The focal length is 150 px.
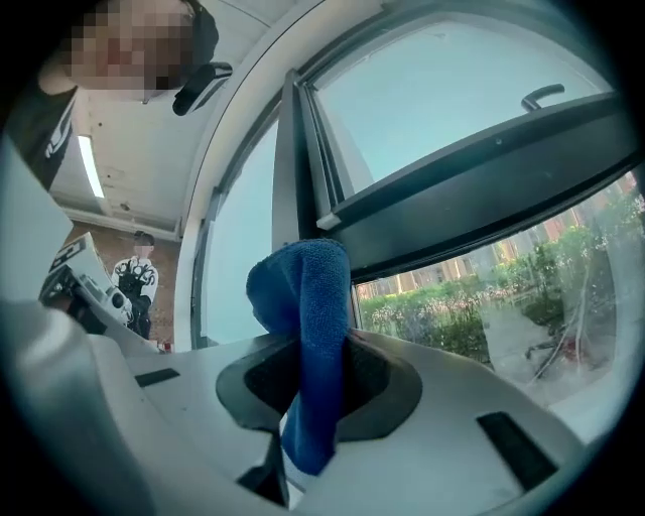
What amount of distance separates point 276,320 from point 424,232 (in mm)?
178

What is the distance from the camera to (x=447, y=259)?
203mm

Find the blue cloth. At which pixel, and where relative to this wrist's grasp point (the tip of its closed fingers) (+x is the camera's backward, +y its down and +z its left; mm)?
(311, 303), offset (16, -23, 0)

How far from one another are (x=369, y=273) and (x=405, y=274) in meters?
0.068

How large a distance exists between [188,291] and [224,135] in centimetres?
230.5

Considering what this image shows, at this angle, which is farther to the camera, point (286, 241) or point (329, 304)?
point (286, 241)

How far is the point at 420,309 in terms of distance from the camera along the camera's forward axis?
229 mm

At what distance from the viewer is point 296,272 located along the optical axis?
10.3cm

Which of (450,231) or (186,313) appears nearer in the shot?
(450,231)

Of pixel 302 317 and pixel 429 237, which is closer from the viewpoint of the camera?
pixel 302 317

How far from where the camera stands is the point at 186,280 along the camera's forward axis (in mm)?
1985

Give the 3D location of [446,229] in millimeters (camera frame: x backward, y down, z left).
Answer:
(-141, -29, -137)

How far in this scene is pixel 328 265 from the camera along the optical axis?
9.8 centimetres

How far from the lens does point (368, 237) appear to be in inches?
7.96

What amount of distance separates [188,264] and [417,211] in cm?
304.5

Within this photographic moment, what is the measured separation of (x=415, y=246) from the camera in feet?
0.534

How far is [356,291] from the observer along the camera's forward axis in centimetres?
30.2

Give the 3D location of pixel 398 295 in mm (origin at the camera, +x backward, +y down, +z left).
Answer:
(-254, 73, -136)

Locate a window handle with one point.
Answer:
[541, 93]
